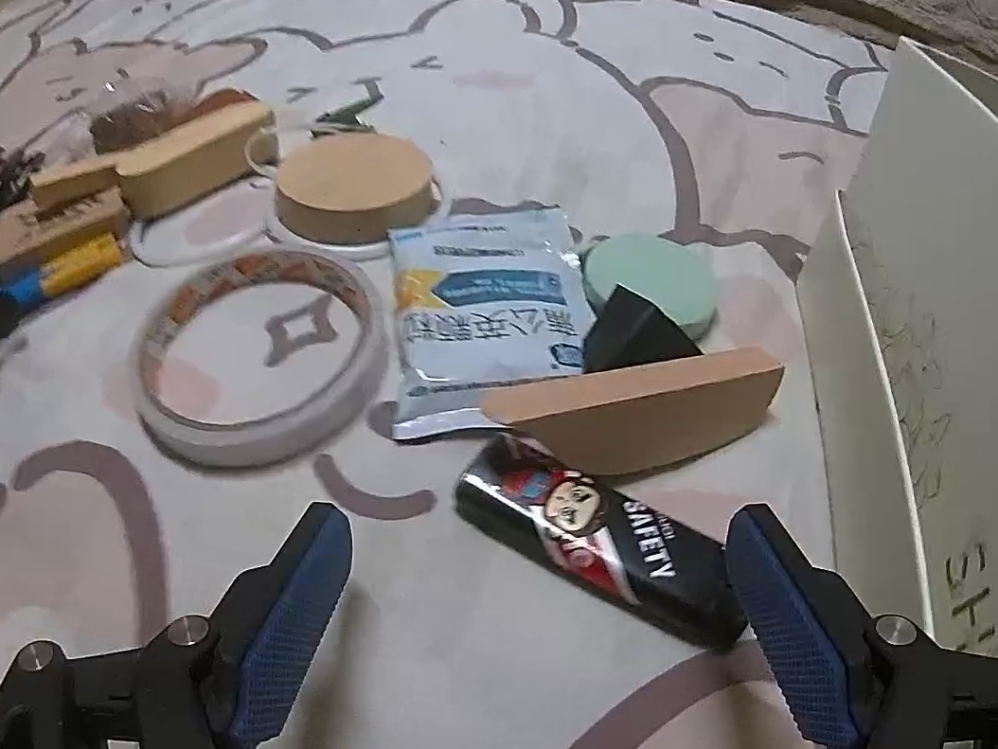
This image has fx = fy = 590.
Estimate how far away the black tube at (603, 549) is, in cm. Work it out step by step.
Actual size ~ 2.5 cm
Endpoints: (584, 587), (630, 498)
Size in pixels = sqrt((630 - 584)**2 + (587 - 498)**2) = 100 px
Distance from the camera = focal length * actual size / size in pixels = 590 * 2.5 / 100 = 14.8 cm
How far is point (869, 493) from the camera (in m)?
0.134
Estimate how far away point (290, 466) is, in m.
0.150
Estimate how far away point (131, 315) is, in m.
0.180
